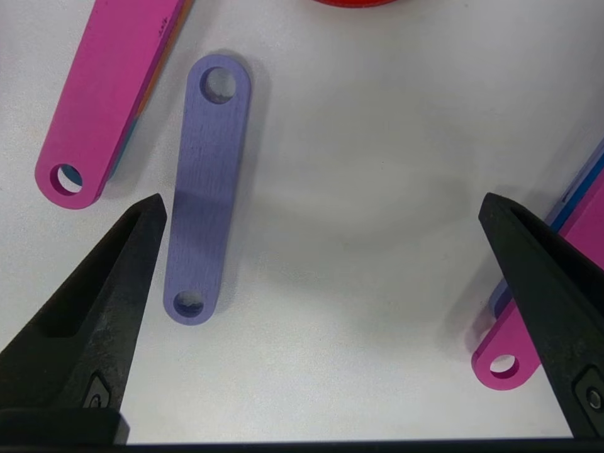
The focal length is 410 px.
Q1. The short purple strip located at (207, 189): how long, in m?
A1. 0.088 metres

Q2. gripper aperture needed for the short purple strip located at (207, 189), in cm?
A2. 1.9 centimetres

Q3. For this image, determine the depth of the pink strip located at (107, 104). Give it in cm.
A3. 11.6 centimetres

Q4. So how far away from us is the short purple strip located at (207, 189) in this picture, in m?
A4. 0.126 metres

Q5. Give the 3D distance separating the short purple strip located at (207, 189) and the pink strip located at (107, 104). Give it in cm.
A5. 3.7 centimetres

